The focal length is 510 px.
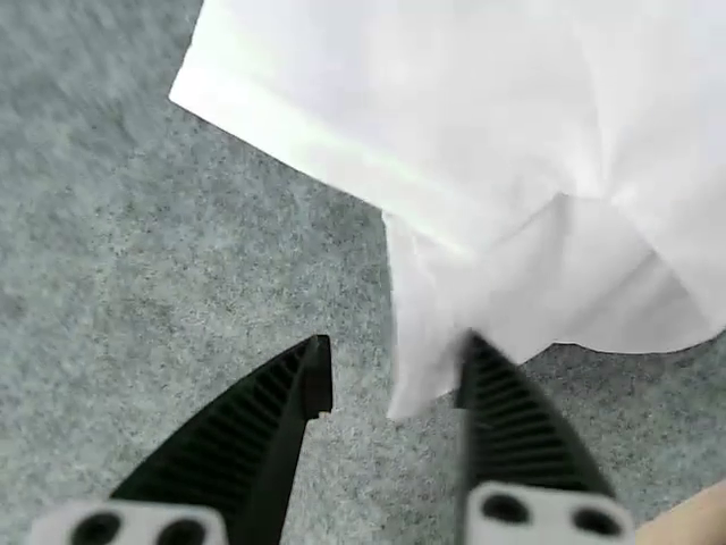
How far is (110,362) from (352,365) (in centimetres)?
9.1

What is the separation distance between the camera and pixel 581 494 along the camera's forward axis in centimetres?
7.8

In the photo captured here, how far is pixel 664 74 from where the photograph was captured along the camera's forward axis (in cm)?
14.3

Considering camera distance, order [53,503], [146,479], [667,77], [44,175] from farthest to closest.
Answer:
[53,503], [44,175], [667,77], [146,479]

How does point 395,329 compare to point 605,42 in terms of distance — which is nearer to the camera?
point 605,42

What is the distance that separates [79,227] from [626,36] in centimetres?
18.0

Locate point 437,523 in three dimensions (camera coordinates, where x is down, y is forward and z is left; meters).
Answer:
(0.101, 0.206, -0.035)

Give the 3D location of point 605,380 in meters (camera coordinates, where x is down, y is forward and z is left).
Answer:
(0.039, 0.181, -0.089)

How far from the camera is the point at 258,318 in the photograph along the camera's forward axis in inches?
7.27

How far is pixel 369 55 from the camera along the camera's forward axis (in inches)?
5.93

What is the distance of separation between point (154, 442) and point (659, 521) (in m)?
0.199

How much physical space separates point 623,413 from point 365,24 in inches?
6.18

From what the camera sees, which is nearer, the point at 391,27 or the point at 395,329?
the point at 391,27

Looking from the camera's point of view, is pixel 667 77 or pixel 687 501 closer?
pixel 667 77

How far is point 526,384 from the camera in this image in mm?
108

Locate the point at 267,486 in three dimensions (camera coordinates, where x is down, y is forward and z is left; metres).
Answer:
(0.039, 0.092, 0.014)

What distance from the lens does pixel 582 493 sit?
79mm

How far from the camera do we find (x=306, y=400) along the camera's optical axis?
4.74 inches

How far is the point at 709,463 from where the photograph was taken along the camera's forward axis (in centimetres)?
18.8

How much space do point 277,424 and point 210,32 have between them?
11.5 cm

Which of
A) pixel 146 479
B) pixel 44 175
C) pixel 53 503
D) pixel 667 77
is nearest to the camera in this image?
pixel 146 479

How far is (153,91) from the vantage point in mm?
160

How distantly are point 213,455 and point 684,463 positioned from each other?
0.593 feet
